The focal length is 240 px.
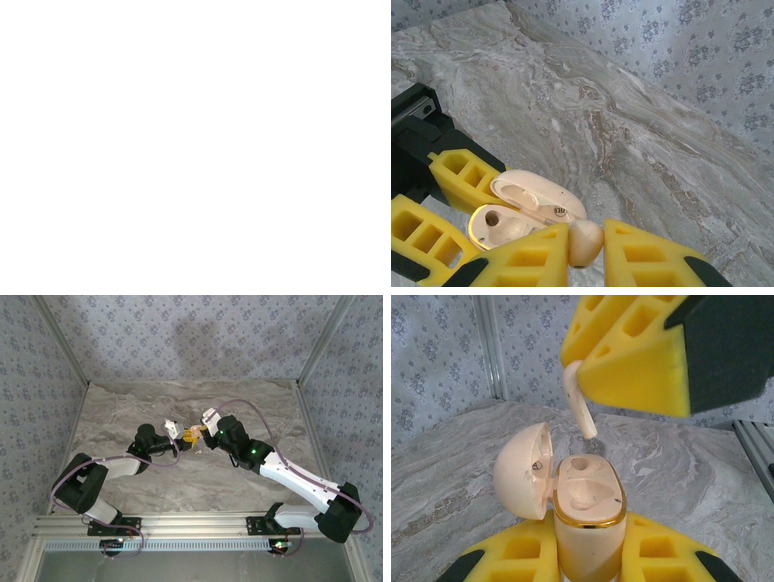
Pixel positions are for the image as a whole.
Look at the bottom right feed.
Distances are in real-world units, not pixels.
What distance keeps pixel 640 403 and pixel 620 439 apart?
1.474 feet

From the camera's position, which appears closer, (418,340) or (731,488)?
(731,488)

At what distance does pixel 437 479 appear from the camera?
401 mm

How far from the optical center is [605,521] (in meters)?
0.06

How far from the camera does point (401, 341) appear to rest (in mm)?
489

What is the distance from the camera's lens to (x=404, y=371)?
503 millimetres

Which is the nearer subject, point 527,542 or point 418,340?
point 527,542

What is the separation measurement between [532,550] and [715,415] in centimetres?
69.2

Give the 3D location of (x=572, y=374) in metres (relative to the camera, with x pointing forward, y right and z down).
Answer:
(0.087, -0.005, -0.024)

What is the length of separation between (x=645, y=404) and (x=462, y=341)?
0.71m

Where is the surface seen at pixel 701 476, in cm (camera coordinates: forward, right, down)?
(42.2, 21.1, 6.8)

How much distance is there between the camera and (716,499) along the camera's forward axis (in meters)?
0.37

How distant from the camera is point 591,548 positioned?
0.06m

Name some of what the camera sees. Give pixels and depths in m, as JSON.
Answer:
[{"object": "cream charging case", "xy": [588, 534], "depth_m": 0.061}]

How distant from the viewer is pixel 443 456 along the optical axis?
1.507ft

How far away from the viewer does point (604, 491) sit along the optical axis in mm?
76

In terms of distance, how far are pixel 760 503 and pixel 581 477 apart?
0.41 metres
